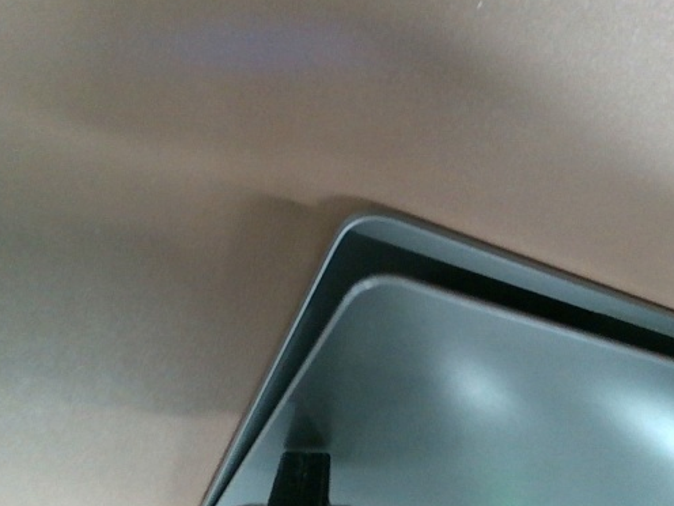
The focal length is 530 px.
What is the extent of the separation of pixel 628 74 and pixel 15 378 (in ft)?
0.598

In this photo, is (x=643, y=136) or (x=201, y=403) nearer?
(x=643, y=136)

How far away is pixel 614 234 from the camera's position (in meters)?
0.145

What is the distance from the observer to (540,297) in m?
0.152

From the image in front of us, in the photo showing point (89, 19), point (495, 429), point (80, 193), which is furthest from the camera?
point (495, 429)

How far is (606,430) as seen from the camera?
17.1 cm

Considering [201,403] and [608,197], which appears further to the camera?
[201,403]

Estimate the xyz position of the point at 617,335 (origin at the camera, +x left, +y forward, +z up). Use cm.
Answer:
(-8.9, 16.5, -2.6)

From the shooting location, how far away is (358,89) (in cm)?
11.6

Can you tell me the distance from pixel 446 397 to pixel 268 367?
0.055m

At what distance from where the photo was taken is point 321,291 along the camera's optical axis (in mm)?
144

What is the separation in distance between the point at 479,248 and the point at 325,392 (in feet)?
0.195

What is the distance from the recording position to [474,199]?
13.4cm

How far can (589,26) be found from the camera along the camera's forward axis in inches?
4.46

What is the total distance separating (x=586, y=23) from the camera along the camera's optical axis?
0.113 m

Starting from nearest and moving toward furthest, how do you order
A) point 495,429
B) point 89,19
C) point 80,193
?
1. point 89,19
2. point 80,193
3. point 495,429

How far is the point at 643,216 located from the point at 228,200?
110 millimetres

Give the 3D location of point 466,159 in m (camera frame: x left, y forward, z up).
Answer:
(-0.031, 0.128, 0.022)

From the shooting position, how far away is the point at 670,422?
172 millimetres

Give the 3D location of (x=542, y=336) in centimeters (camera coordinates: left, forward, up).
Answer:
(-5.7, 14.4, -2.3)

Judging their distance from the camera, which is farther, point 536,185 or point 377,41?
point 536,185

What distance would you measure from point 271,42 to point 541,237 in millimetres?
86
